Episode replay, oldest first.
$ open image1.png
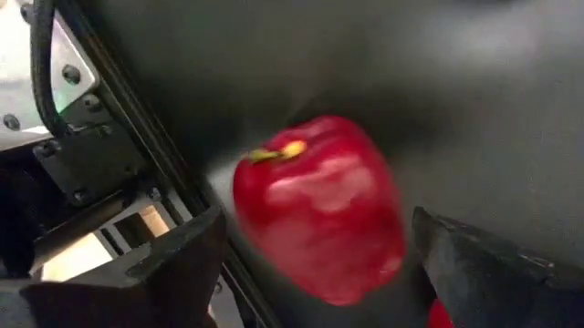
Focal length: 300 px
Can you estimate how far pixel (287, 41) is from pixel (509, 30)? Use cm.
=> Approximately 9.8 cm.
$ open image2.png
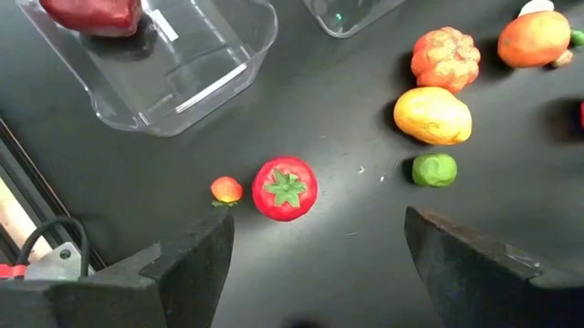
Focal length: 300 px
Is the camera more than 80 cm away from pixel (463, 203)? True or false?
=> False.
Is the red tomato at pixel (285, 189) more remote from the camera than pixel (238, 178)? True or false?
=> False.
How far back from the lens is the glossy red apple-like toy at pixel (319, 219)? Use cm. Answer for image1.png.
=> Approximately 11.5 cm.
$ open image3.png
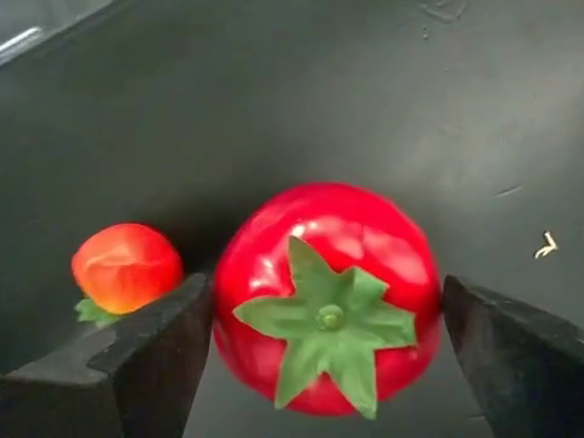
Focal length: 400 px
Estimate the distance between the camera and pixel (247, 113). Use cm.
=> Approximately 15.0 cm.
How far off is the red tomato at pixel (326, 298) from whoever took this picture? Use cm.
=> Approximately 9.4 cm.
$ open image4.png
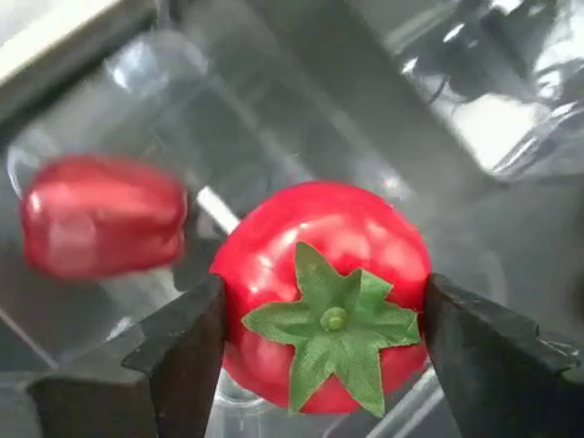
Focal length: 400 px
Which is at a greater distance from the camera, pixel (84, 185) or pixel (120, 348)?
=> Pixel (84, 185).
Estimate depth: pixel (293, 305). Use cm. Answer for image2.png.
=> Approximately 35.0 cm.
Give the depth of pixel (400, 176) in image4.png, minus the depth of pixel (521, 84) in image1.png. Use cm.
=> 14.6 cm.
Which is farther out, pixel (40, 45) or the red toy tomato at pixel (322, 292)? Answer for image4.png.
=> Pixel (40, 45).
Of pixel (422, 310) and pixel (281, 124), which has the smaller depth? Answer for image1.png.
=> Pixel (281, 124).
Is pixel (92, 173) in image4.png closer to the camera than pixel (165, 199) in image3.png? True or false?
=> False.
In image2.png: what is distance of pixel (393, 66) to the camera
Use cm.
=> Approximately 39.0 cm.
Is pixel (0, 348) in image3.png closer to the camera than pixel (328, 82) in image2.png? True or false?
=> True.
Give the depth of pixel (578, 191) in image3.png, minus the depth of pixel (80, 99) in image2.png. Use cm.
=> -16.0 cm.
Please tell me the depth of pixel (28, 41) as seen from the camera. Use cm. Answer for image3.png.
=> Approximately 14.2 cm.
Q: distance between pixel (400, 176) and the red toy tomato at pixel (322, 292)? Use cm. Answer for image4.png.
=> Approximately 20.5 cm.
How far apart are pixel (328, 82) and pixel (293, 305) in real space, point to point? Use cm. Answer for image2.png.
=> Approximately 27.7 cm.
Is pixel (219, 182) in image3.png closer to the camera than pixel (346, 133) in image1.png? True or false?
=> False.
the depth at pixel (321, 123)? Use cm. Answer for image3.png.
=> Approximately 15.3 cm.
